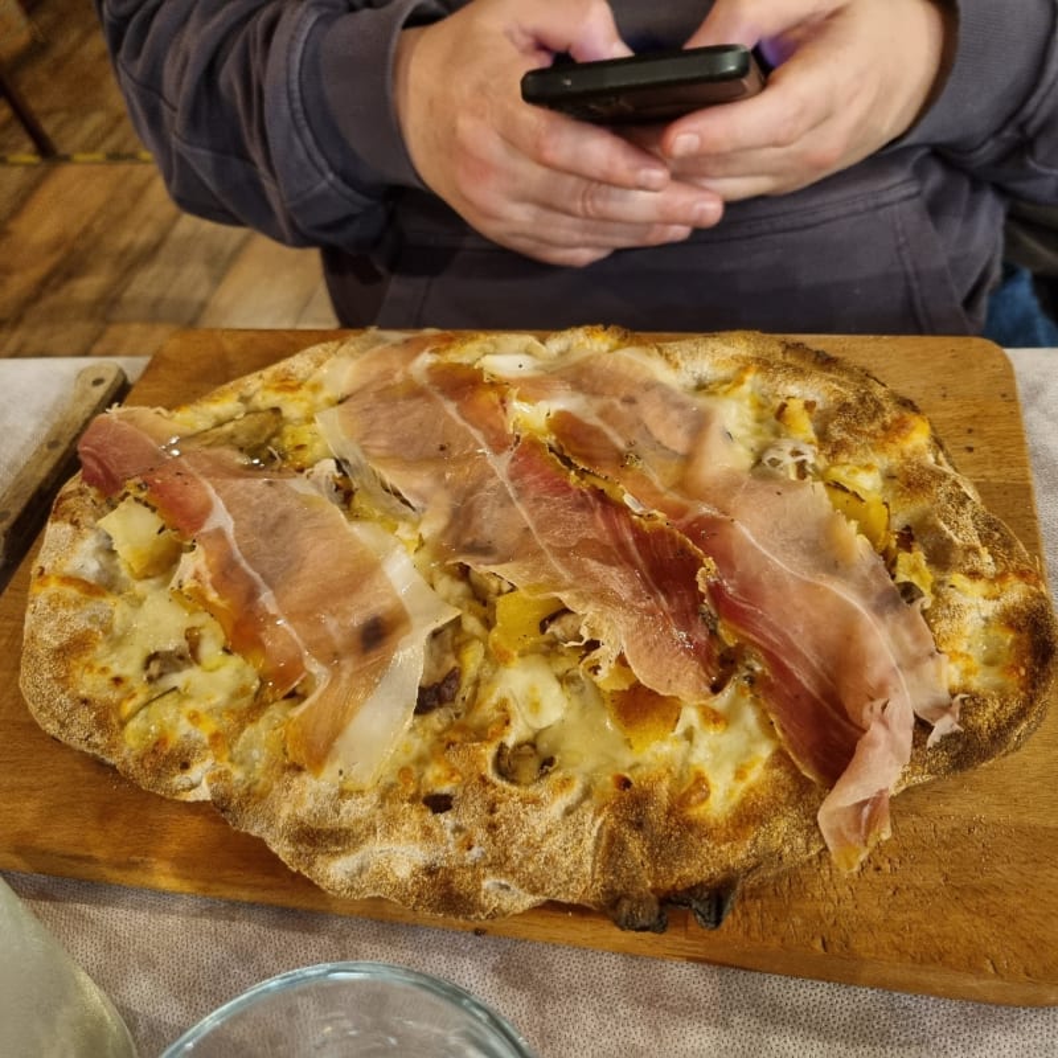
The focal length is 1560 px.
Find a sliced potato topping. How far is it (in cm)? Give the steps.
Location: (140, 538)
Opposite edges: (114, 508), (167, 569)
Size in pixels = sqrt((167 - 114)**2 + (569 - 508)**2) = 81 px
Physical size ~ 2.6 cm
Depth = focal length * physical size / size in pixels = 1560 * 2.6 / 81 = 50.1 cm
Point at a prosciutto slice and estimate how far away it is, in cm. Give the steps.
Location: (767, 579)
Opposite edges: (593, 357), (906, 762)
Size in pixels = sqrt((906 - 593)**2 + (762 - 357)**2) = 512 px
Physical size ~ 15.1 cm
Depth = focal length * physical size / size in pixels = 1560 * 15.1 / 512 = 46.0 cm
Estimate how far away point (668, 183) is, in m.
0.548
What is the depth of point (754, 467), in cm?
49.2
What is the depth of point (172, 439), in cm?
54.2
